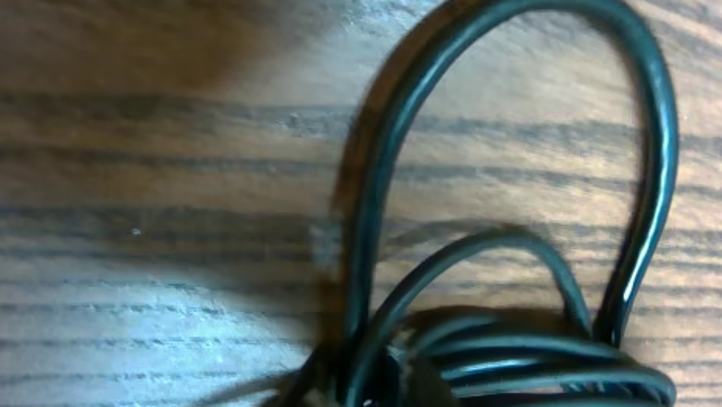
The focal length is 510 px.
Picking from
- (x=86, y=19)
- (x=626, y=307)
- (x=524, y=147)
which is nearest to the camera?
(x=86, y=19)

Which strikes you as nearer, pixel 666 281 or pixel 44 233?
pixel 44 233

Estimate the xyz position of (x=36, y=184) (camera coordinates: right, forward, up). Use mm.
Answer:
(-48, 75, 3)

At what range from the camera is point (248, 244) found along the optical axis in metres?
0.087

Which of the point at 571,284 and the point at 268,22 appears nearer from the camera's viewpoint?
the point at 268,22

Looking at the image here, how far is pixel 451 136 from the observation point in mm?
85

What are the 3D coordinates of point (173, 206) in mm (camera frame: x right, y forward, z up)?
(-30, 81, 0)

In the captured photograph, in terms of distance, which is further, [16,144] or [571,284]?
[571,284]

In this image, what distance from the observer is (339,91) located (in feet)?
0.254

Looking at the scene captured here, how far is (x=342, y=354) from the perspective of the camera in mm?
96

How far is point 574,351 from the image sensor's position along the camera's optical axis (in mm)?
106

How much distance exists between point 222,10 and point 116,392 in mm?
73

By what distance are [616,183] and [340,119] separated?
0.185 ft

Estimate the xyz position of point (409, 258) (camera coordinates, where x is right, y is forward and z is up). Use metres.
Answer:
(0.009, 0.095, -0.010)

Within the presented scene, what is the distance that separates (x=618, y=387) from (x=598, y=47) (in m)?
0.075

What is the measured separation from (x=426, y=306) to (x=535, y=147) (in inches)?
1.45

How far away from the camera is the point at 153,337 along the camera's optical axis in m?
0.092

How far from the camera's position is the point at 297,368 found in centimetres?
8.3

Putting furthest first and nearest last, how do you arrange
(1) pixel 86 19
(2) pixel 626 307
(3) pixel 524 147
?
(2) pixel 626 307 > (3) pixel 524 147 > (1) pixel 86 19

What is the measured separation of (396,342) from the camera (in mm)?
99

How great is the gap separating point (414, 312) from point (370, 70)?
4.8 cm

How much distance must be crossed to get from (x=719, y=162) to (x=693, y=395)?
7.6 cm

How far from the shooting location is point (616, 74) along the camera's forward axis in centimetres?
8.5
